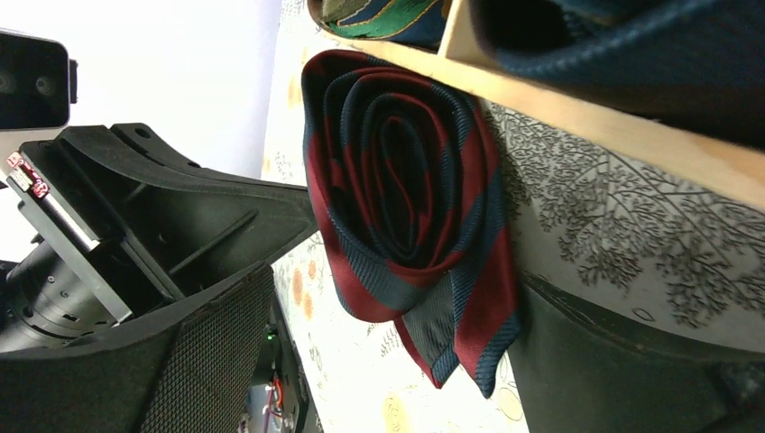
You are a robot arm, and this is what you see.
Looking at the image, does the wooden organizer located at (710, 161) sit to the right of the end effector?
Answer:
Yes.
